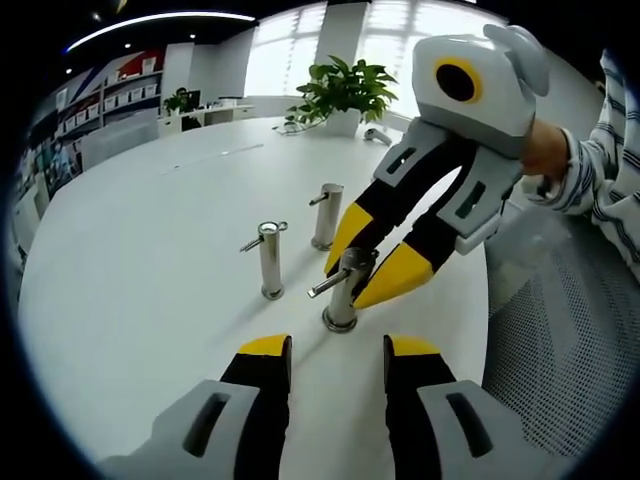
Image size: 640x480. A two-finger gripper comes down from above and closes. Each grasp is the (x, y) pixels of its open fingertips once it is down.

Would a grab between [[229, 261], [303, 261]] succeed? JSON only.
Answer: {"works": true}

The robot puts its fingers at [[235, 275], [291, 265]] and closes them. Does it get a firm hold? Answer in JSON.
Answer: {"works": true}

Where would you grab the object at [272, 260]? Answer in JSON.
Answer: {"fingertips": [[231, 262], [301, 265]]}

